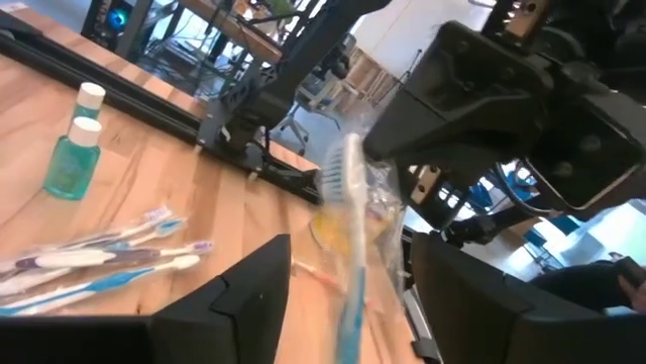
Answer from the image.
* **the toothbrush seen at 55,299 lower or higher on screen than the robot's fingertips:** lower
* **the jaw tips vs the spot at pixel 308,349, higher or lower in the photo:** higher
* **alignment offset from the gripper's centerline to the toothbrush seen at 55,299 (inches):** 9.0 to the left and 4.7 down
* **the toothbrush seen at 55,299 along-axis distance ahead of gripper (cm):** 11.5
